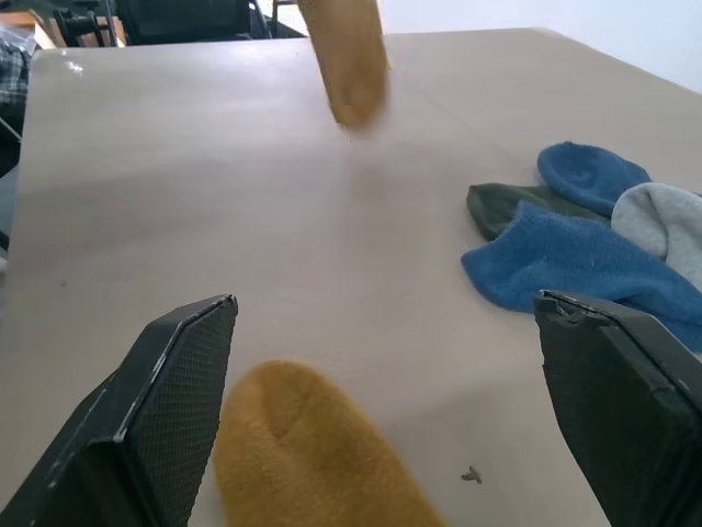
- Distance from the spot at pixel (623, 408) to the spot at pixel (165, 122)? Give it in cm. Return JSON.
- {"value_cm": 42.0}
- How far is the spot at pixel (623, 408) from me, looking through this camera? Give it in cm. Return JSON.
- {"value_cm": 6.6}
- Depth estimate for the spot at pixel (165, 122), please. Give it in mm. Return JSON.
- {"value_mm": 397}
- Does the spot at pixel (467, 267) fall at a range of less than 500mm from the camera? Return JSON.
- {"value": true}
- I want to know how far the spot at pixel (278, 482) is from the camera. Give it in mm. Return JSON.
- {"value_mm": 159}
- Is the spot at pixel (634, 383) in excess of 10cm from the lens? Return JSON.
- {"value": false}
